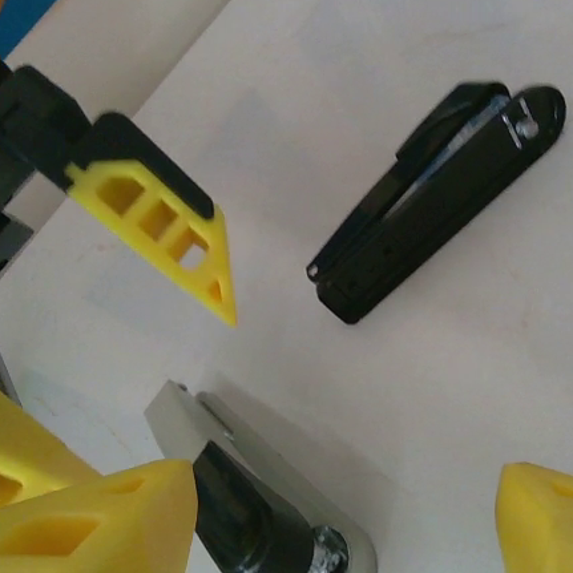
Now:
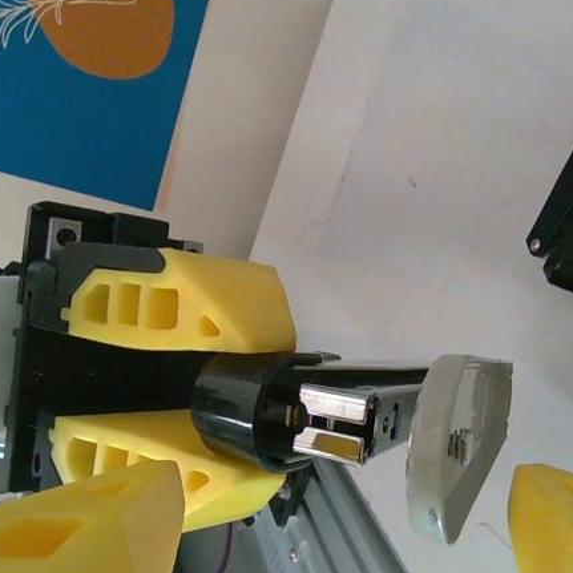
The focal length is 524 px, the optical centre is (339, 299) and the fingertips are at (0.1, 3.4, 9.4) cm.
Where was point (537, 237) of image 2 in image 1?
[317, 264]
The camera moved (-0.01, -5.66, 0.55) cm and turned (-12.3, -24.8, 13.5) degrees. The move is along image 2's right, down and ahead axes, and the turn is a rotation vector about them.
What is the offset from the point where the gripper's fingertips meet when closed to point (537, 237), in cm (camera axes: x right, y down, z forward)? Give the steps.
Same point in image 1: (317, 264)
Lens distortion: small
Without the rotation = (317, 264) rotated by (12.3, 24.8, -13.5) degrees = (534, 117)
Shift in y = 117 - 237 = -120 px
Pixels from centre = 117 - 299 = -182 px
Depth = (focal length * move down - pixels from centre * move ahead) / shift = (524 * (-5.66) - (-182) * 0.55) / (-120) = (-2965.84 - (-100.1)) / (-120) = -2865.74 / (-120) = 23.9 cm
Right of the camera = (x - centre x) * depth / focal length = (537 - 339) * 23.9 / 524 = 9.0 cm
Down from the camera = (y - centre y) * depth / focal length = (237 - 299) * 23.9 / 524 = -2.8 cm
Offset = (right, down, depth) - fingertips = (9.0, -2.8, 23.9) - (0.1, 3.4, 9.4) = (8.9, -6.2, 14.5) cm
Would closing now pinch that exact spot? no
